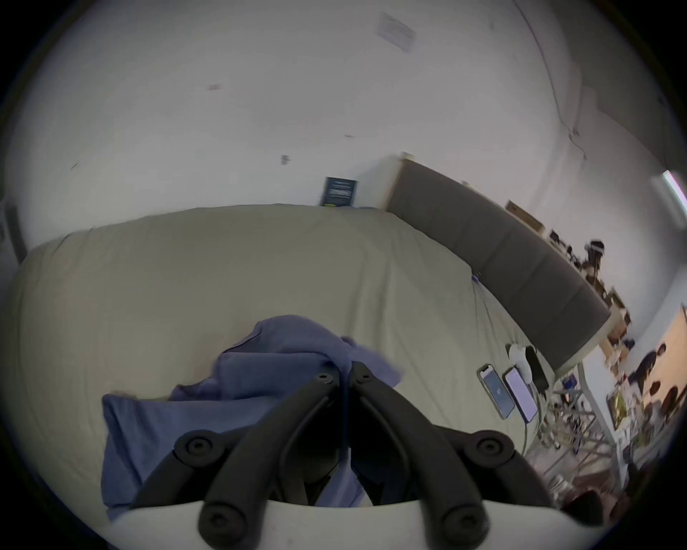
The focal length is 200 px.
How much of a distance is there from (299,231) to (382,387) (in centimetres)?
62.3

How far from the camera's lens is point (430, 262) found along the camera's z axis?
63.9cm

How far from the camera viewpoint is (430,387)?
0.321 metres

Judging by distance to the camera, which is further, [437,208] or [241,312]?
[437,208]

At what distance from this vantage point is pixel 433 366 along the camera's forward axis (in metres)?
0.358

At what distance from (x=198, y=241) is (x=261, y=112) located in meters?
0.567

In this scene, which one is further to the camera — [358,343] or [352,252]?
[352,252]

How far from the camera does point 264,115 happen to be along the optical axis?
614 mm

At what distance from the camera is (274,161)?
0.773 metres

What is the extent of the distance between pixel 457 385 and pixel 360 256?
42.4 cm

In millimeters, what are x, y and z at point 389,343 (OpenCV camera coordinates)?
(90, 135, 381)

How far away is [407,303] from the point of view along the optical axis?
1.580ft

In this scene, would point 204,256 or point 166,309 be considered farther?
point 204,256

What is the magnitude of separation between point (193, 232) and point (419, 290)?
71.5 centimetres

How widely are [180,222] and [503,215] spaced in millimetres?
1123

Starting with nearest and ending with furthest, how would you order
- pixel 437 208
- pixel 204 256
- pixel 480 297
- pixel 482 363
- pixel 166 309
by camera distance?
pixel 166 309 → pixel 482 363 → pixel 204 256 → pixel 480 297 → pixel 437 208

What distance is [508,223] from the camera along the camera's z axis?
510 millimetres

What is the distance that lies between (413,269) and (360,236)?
21.4 cm

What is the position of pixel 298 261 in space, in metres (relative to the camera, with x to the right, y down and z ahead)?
(-0.118, -0.037, 0.518)

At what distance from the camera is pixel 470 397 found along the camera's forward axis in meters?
0.311

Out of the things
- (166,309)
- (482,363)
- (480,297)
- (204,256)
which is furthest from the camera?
(480,297)

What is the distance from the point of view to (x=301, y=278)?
0.472 meters

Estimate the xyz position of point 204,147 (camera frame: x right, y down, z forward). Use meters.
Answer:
(-0.540, -0.497, 0.564)
